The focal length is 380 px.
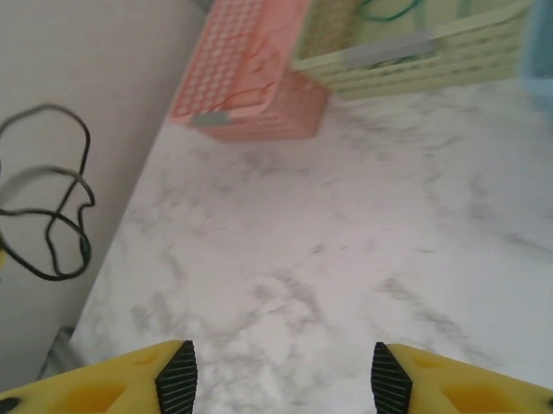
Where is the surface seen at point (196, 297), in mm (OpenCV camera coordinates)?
(-100, 114, 472)

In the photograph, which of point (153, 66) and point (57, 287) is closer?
point (57, 287)

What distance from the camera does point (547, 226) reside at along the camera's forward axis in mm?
249

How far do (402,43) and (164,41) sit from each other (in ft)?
2.072

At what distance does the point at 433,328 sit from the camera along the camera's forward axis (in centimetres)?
27.4

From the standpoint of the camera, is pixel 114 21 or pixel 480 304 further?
pixel 114 21

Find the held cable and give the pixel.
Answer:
(44,204)

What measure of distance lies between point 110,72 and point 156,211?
30.0 cm

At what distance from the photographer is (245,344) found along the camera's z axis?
39.1 cm

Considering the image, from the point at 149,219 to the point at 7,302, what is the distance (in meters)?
0.310

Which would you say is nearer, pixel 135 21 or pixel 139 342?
pixel 139 342

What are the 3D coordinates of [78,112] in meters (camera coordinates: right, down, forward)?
(-0.357, -0.170, 0.687)

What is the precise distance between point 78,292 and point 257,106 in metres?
0.563

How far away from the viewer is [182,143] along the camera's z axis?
64.6cm

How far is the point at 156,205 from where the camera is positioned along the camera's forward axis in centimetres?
63.1

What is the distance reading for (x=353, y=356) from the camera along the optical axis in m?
0.308

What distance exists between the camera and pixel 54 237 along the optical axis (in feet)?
2.235

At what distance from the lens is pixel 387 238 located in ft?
1.070
